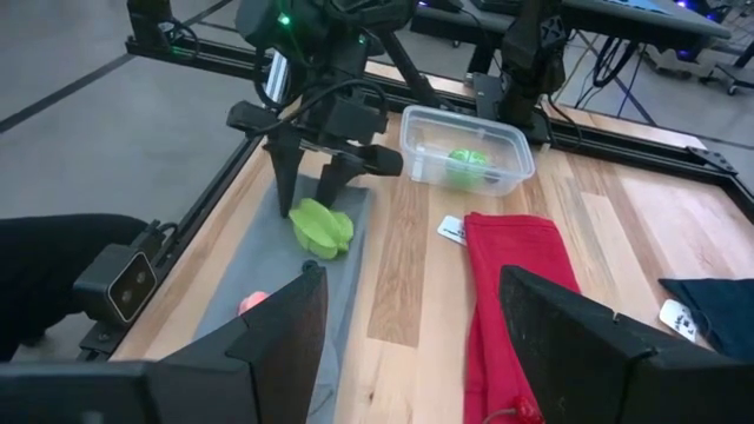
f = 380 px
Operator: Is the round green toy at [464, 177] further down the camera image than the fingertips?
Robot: No.
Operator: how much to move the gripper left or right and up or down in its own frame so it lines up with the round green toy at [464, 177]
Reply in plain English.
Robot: The in-plane displacement from the gripper axis to the round green toy at [464, 177] amounts to 0.098 m right and 0.070 m down.
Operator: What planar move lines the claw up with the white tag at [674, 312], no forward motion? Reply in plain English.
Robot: The move is 0.310 m right and 0.188 m down.
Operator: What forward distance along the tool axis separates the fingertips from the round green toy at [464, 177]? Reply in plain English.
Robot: Still 0.372 m.
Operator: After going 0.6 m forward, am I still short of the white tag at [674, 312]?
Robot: no
